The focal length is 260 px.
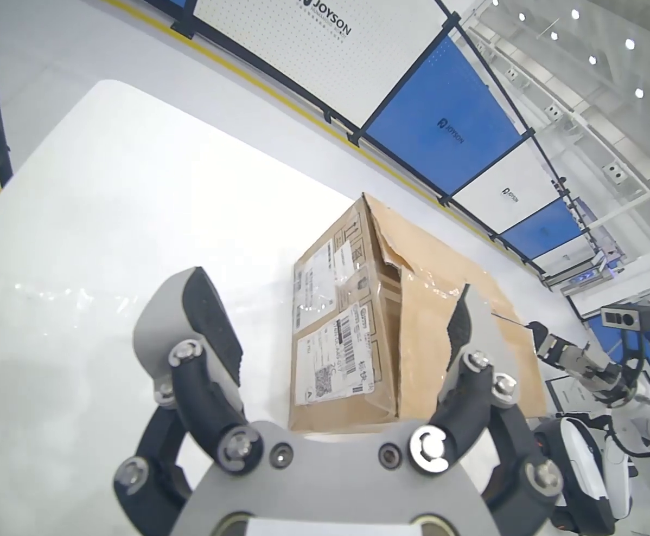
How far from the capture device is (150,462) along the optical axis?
65 millimetres

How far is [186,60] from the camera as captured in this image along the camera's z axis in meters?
1.606

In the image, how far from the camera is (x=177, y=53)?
1.588 meters

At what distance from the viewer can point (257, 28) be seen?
1.711m

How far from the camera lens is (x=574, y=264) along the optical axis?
13.226ft

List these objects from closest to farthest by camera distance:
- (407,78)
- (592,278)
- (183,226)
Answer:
(183,226), (407,78), (592,278)

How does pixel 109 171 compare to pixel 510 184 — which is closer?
pixel 109 171

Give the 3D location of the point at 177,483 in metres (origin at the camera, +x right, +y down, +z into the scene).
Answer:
(-0.039, 0.057, 0.066)

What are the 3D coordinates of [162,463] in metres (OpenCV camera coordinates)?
(-0.044, 0.053, 0.067)

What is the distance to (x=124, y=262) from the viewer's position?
10.69 inches

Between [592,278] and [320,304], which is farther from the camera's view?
[592,278]

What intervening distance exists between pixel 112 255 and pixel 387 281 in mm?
283

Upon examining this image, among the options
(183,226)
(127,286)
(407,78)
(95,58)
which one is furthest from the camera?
(407,78)

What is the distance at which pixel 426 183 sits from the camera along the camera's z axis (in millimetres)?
2916

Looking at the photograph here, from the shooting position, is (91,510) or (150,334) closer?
(150,334)

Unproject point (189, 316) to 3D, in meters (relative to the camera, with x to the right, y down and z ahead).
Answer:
(-0.046, 0.017, 0.089)

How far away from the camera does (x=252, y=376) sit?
289 mm

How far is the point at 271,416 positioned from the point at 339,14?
2.314 metres

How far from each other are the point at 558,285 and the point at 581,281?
0.375 meters

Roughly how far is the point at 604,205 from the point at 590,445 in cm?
466.3

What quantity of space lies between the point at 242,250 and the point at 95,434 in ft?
0.787

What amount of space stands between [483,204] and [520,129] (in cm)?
97.5

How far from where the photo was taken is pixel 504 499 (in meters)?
0.053
